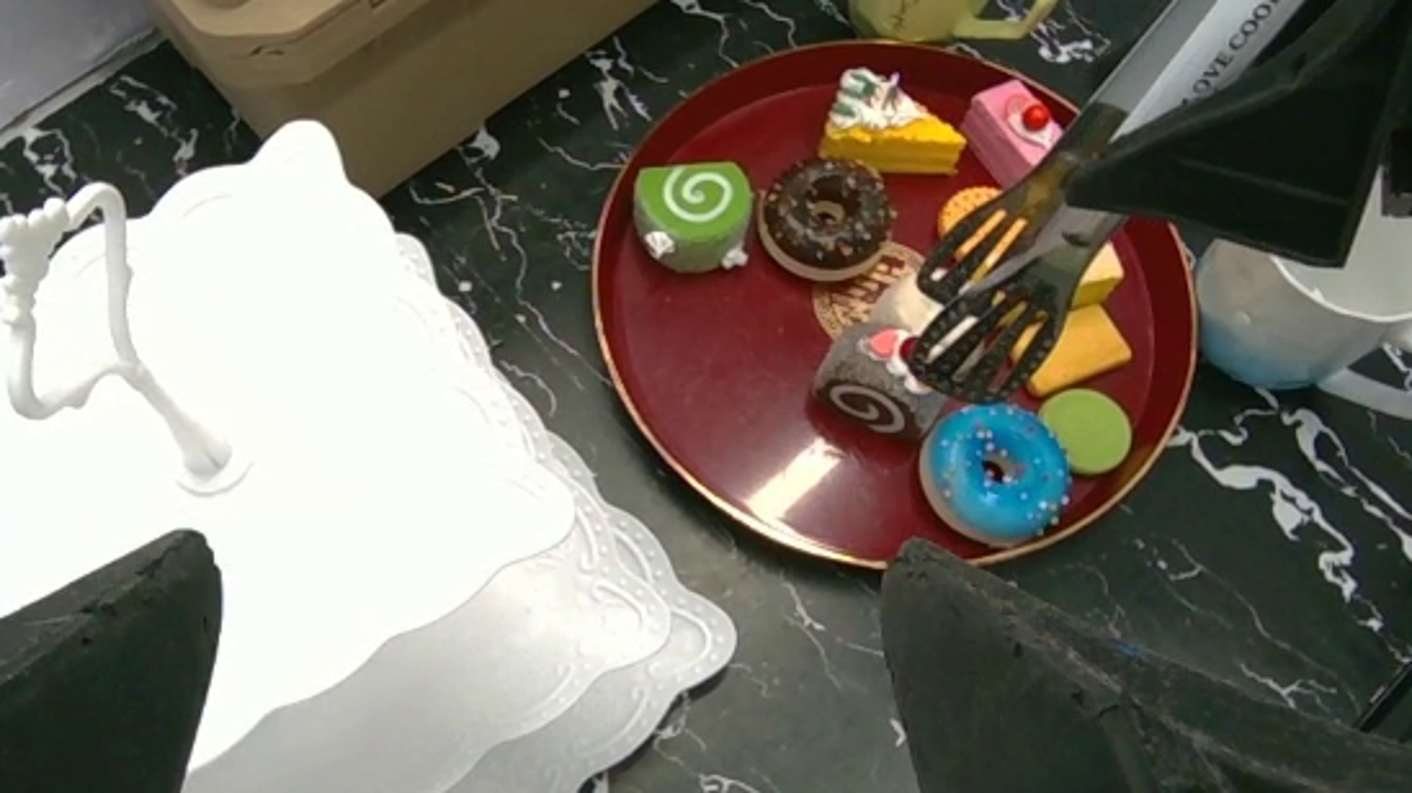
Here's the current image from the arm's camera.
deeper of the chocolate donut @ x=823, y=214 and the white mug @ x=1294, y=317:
chocolate donut
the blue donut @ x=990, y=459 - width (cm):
6.7
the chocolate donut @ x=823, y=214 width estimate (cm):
6.5
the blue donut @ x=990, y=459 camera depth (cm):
53.0
